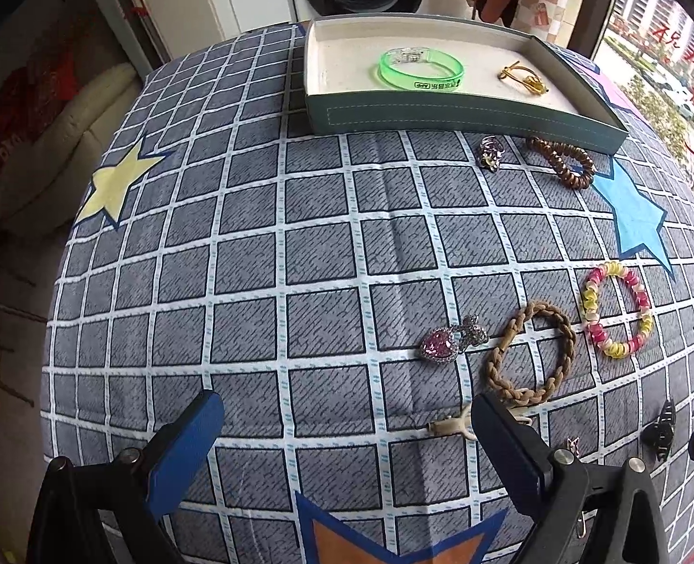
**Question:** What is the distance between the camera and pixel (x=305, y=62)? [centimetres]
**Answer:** 19.5 centimetres

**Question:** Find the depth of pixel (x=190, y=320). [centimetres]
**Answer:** 15.4 centimetres

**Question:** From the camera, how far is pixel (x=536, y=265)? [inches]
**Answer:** 5.9 inches

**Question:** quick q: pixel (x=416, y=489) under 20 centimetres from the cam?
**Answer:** yes

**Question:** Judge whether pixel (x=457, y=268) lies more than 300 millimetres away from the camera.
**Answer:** no

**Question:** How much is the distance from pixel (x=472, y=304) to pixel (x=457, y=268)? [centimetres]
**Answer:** 2.1 centimetres

